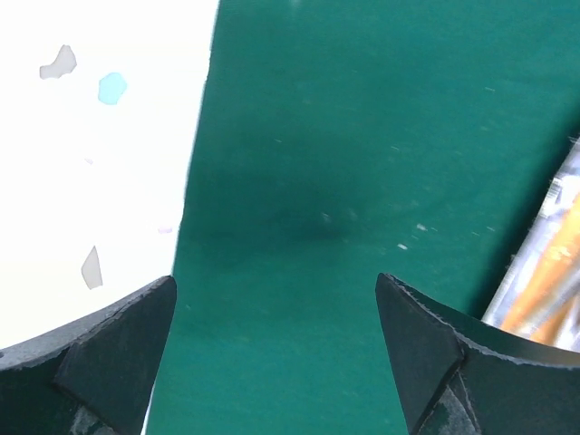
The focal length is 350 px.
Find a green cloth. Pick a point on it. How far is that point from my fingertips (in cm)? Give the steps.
Where the fingertips would meet: at (276, 278), depth ≈ 14.8 cm
Green cloth: at (379, 136), depth ≈ 16.1 cm
Ahead = object depth − fingertip depth = 16.1 − 14.8 = 1.3 cm
Right of the fingertips ≈ 4.6 cm
Down from the fingertips ≈ -6.3 cm
Straight-line distance = √(ahead² + right² + down²) = √(1.3² + 4.6² + (-6.3)²) = 7.9 cm
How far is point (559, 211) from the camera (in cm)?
16.9
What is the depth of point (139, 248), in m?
0.177
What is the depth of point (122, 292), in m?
0.185
